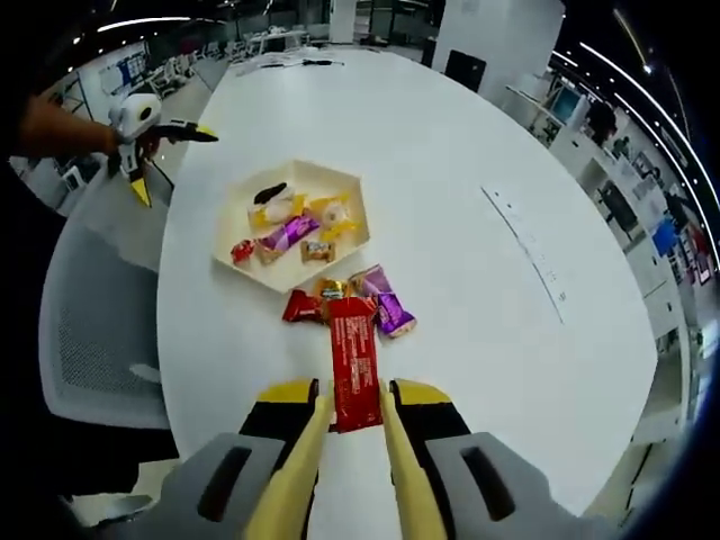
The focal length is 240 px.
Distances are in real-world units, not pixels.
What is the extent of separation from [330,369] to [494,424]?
0.691 ft

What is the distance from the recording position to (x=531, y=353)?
251 millimetres

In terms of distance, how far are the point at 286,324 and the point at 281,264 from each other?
2.90 inches

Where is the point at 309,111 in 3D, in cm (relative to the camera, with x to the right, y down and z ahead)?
(-11.7, -41.6, 49.3)

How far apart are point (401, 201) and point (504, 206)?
0.221m

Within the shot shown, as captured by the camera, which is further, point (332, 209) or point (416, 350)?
point (332, 209)

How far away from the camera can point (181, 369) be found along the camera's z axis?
20.9 centimetres

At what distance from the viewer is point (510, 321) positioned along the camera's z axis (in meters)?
0.273

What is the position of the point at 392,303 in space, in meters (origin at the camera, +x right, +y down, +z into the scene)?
(0.039, 0.030, 0.256)

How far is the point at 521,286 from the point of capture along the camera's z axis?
0.300m

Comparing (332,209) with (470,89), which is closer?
(332,209)

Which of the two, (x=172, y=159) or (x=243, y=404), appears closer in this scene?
(x=243, y=404)

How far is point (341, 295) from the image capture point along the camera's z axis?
26.1 cm

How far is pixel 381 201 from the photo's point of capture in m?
0.349

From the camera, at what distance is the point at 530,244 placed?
343mm

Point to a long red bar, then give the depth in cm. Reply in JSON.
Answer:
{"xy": [350, 359], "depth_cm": 13.2}

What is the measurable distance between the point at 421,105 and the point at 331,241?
2.018 feet

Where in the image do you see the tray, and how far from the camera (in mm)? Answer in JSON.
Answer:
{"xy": [234, 241], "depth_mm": 286}

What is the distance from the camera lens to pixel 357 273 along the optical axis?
11.01 inches
